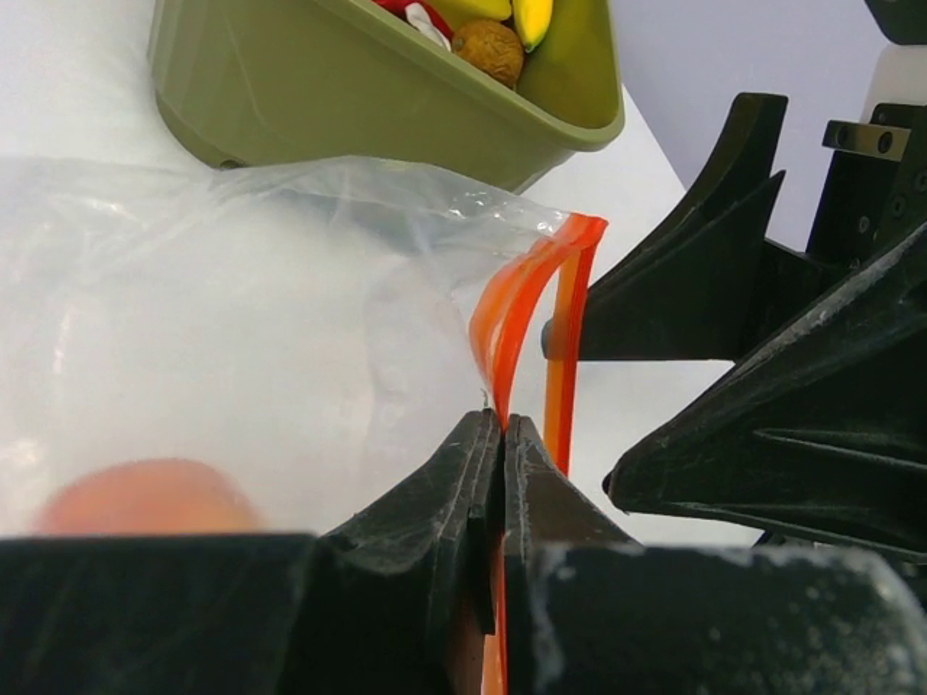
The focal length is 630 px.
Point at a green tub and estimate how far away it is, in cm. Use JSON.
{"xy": [296, 80], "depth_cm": 32.8}
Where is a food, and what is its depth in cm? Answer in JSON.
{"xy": [487, 47], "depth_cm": 49.6}
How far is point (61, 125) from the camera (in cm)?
34.9
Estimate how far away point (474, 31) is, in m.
0.495
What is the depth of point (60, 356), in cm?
31.4
